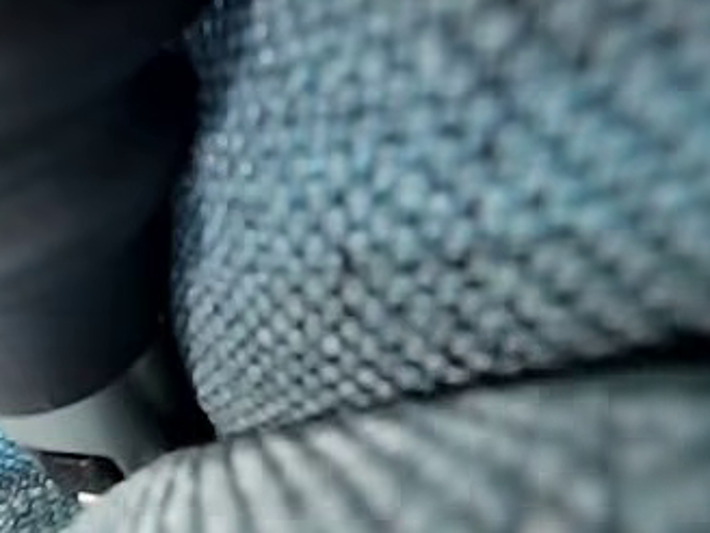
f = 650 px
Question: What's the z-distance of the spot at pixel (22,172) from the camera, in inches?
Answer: About 2.3 inches.

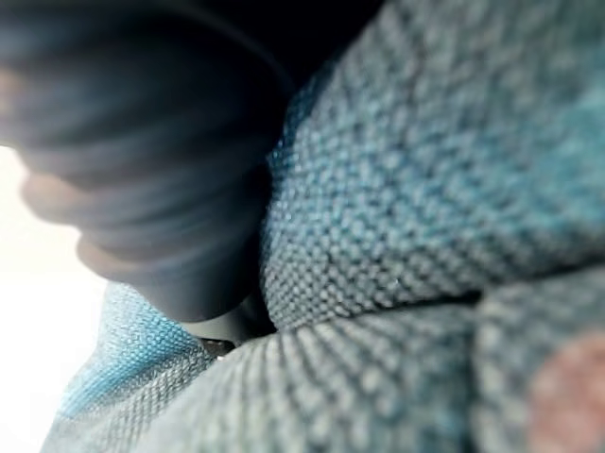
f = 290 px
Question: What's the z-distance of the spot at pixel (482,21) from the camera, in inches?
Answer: About 1.4 inches.

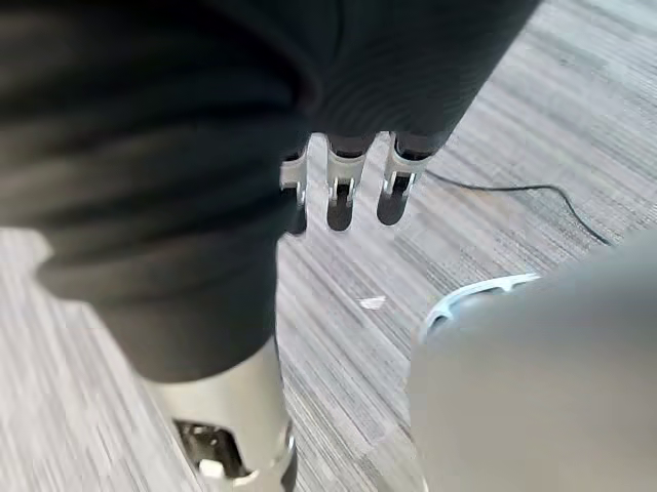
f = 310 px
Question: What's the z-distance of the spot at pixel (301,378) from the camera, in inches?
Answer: About 28.9 inches.

